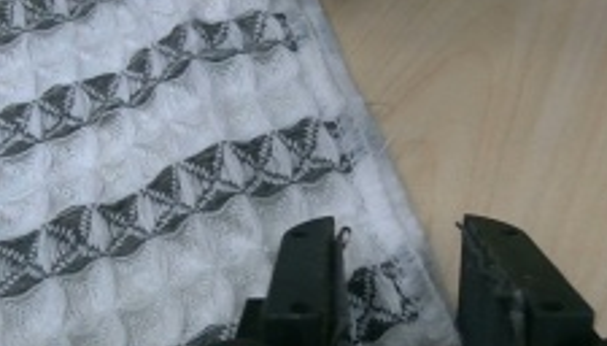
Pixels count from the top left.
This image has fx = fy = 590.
Question: Between the spot at [462, 106] and the spot at [330, 331], which is at greater depth?
Answer: spot at [462, 106]

Question: Can you see whether the spot at [527, 244] or the spot at [165, 90] is farther from the camera?
Answer: spot at [165, 90]

Question: is the camera less than 0.076 meters away from the spot at [128, 66]
Yes or no?
Answer: No.

